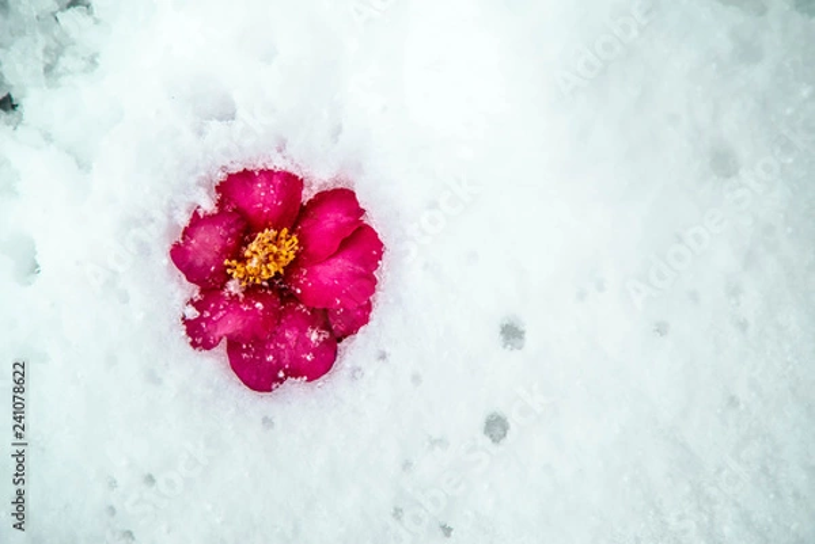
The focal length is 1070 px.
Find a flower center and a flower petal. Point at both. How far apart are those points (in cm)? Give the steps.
Flower center: pixel (264, 257), depth ≈ 32.7 cm
Flower petal: pixel (287, 350), depth ≈ 33.3 cm
Gap across the image ≈ 3.0 cm
Depth gap = 33.3 − 32.7 = 0.6 cm
Straight-line distance = √(gap across the image² + depth gap²) = √(3.0² + 0.6²) = 3.1 cm
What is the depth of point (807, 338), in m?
0.355
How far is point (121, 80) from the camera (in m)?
0.348
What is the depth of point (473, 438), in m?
0.355
